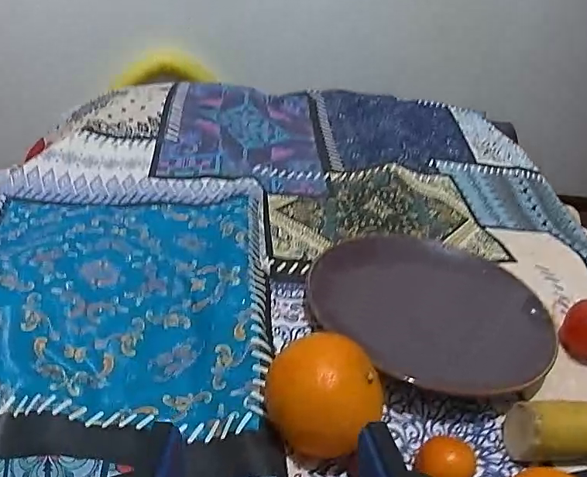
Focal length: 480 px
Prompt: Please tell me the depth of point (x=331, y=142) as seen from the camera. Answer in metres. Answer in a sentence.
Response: Point (x=331, y=142) sits 0.618 m from the camera.

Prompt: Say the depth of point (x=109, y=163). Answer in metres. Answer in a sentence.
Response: Seen from the camera, point (x=109, y=163) lies at a depth of 0.483 m.

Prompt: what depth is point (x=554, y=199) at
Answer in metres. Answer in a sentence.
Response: Point (x=554, y=199) is at a depth of 0.581 m.

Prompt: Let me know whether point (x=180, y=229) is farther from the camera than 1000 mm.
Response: No.

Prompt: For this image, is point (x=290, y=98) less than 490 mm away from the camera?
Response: No.

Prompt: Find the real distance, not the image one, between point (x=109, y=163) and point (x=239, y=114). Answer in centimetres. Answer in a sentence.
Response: The straight-line distance between point (x=109, y=163) and point (x=239, y=114) is 19.9 cm.

